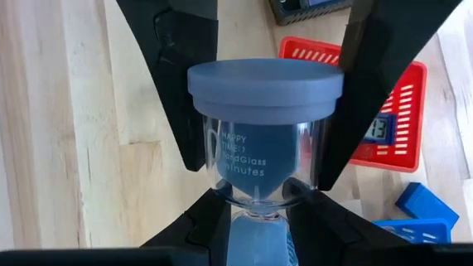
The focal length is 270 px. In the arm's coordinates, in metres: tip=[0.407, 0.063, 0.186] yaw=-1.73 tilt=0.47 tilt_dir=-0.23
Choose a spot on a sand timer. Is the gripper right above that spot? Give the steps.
Sand timer: at (263, 157)
Spot straight below the gripper: (263, 192)
Error right in the image: about -0.005 m
Error up in the image: about 0.011 m
Image right, in the arm's axes = (cos(yaw), sin(yaw)) = (cos(-1.73), sin(-1.73)) = (-0.159, -0.987)
Image up, in the arm's axes = (-sin(yaw), cos(yaw)) = (0.987, -0.159)
Move = error right * image right + error up * image up = -0.005 * (-0.159, -0.987) + 0.011 * (0.987, -0.159) = (0.012, 0.003) m
New position = tip + move = (0.407, 0.063) + (0.012, 0.003) = (0.419, 0.066) m
Distance to move = sqrt(0.012^2 + 0.003^2) = 0.012 m
Lined up (within 0.02 m)? 0.012 < 0.02, so yes
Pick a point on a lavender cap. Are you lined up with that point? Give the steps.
Lavender cap: at (263, 87)
Spot straight below the gripper: (263, 192)
Error right in the image: about -0.007 m
Error up in the image: about 0.026 m
Image right, in the arm's axes = (cos(yaw), sin(yaw)) = (cos(-1.73), sin(-1.73)) = (-0.159, -0.987)
Image up, in the arm's axes = (-sin(yaw), cos(yaw)) = (0.987, -0.159)
Move = error right * image right + error up * image up = -0.007 * (-0.159, -0.987) + 0.026 * (0.987, -0.159) = (0.027, 0.003) m
New position = tip + move = (0.407, 0.063) + (0.027, 0.003) = (0.434, 0.066) m
Distance to move = sqrt(0.027^2 + 0.003^2) = 0.027 m
Lined up (within 0.02 m)? 0.027 >= 0.02, so no
